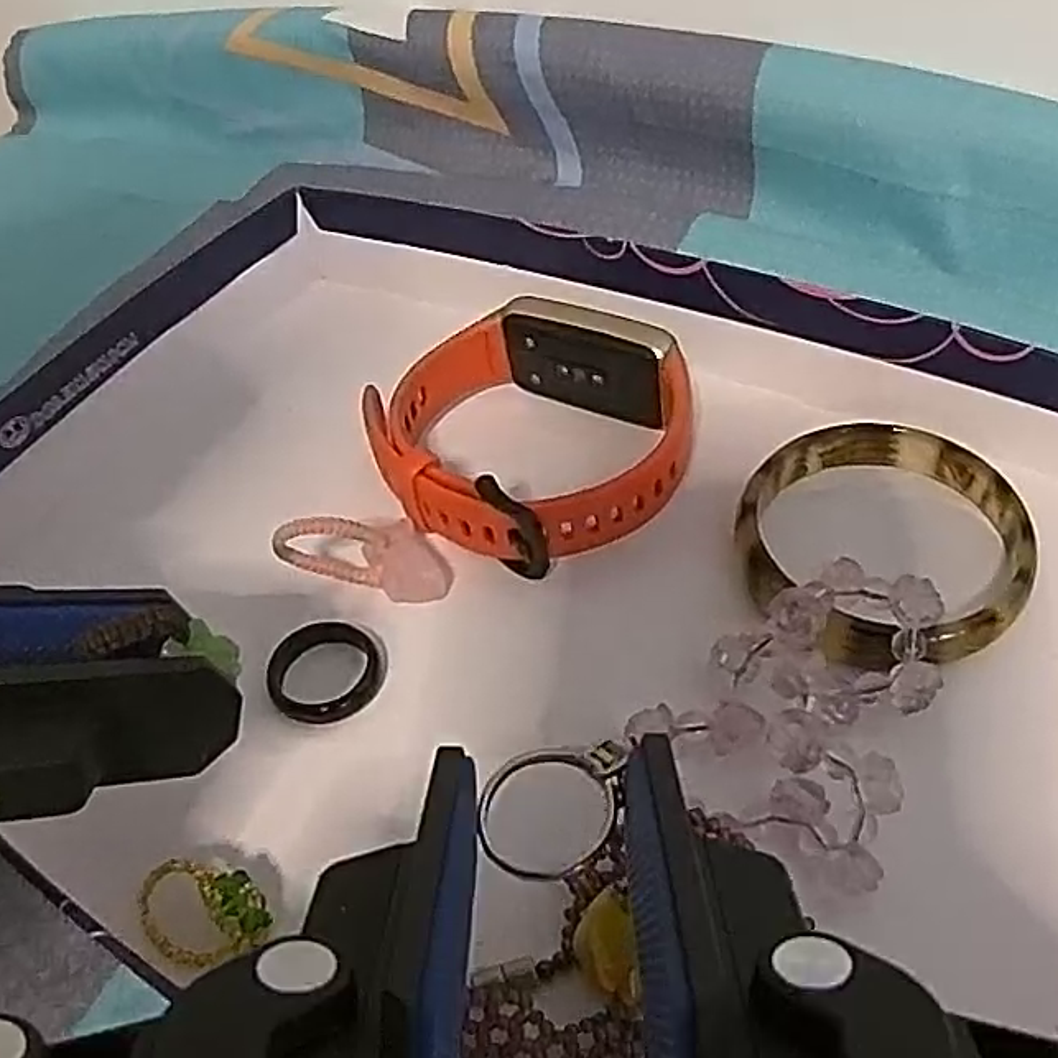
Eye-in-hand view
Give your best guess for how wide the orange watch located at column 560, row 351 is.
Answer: 6.8 cm
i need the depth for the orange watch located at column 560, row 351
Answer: 22.7 cm
